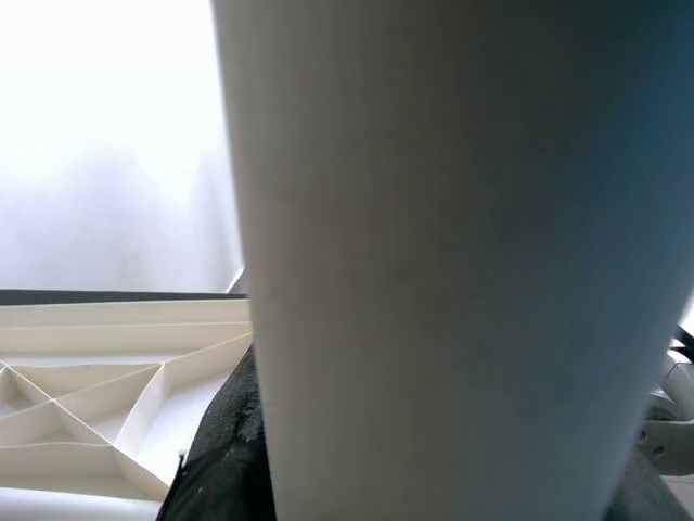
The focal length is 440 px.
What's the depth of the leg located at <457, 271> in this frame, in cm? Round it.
5
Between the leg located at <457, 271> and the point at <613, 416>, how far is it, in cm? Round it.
3
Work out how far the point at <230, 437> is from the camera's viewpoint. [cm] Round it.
7
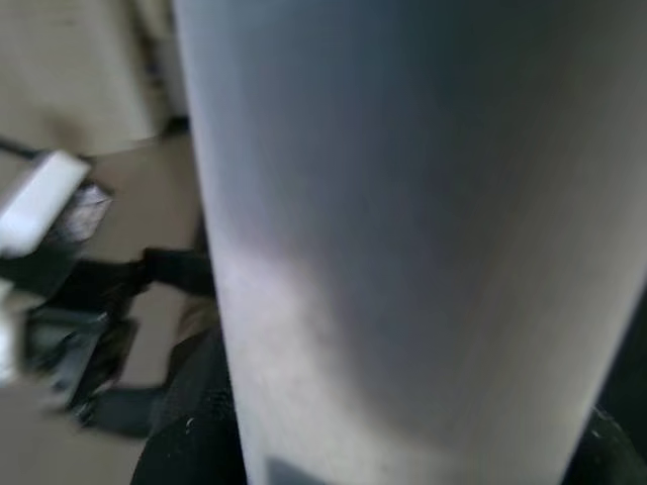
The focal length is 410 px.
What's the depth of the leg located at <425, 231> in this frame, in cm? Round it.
4
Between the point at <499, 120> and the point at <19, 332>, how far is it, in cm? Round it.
17
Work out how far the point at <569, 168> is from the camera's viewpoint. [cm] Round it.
4
